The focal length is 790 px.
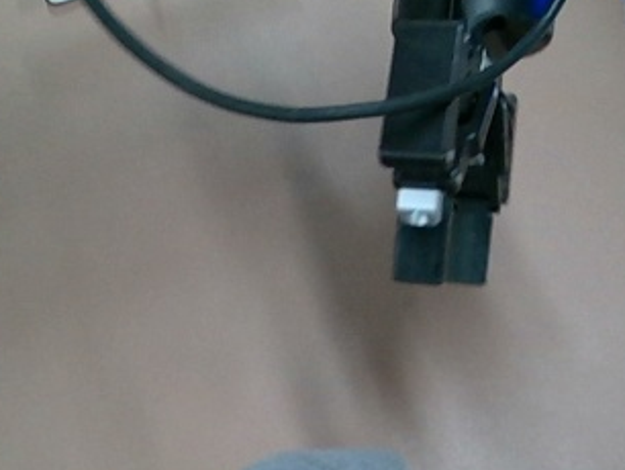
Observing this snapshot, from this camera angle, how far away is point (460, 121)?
37.7cm

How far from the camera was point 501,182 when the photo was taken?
1.409 feet

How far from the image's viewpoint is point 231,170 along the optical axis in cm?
68.7

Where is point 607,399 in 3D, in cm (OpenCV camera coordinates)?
(21.6, 12.1, 57.2)

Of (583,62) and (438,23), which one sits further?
(583,62)

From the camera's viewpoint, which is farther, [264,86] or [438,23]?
[264,86]

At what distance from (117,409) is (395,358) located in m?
0.216

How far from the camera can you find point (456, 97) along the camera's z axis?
36.2 centimetres

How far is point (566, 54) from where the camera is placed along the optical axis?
71.9 centimetres

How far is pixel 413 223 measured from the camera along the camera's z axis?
0.387 metres

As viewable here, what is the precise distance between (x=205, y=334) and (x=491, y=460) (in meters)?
0.236

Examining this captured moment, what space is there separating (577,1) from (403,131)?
0.462m

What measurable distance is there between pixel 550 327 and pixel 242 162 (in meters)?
0.290

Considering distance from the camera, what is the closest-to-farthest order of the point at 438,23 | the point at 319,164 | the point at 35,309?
the point at 438,23 < the point at 35,309 < the point at 319,164

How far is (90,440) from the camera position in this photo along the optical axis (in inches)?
22.98

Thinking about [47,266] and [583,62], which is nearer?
[47,266]

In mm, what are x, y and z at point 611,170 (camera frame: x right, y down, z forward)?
(247, -52, 661)

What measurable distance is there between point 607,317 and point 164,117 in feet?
1.352

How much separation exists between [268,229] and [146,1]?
28.6 centimetres

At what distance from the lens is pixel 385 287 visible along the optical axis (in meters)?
0.626

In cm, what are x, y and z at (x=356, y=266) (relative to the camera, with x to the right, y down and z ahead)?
(3.5, 2.6, 63.6)

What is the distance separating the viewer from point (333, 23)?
29.71 inches

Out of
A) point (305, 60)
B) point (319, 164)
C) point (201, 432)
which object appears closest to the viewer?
point (201, 432)
